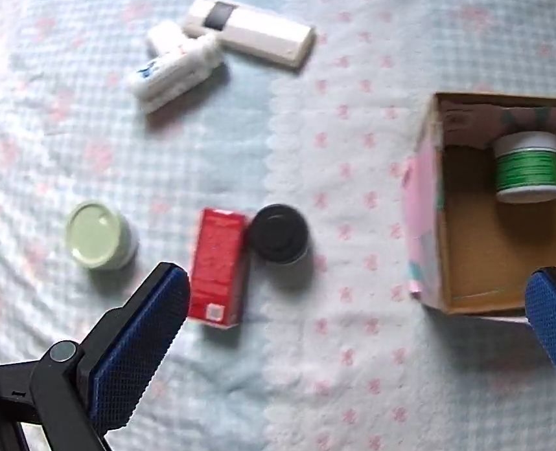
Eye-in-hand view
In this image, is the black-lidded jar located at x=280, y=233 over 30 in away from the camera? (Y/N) N.
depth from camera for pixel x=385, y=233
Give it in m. About 0.380 m.
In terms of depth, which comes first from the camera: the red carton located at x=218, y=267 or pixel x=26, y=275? The red carton located at x=218, y=267.
